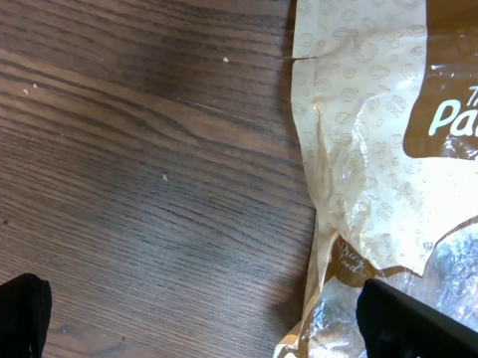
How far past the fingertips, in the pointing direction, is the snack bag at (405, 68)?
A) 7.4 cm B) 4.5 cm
B

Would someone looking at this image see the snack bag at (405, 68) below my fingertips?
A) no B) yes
A

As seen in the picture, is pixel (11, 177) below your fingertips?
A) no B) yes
A

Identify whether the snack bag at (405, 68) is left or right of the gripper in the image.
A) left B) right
B

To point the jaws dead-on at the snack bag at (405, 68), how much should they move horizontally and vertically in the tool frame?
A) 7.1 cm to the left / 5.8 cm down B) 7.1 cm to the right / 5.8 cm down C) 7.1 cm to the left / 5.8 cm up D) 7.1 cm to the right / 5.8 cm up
D

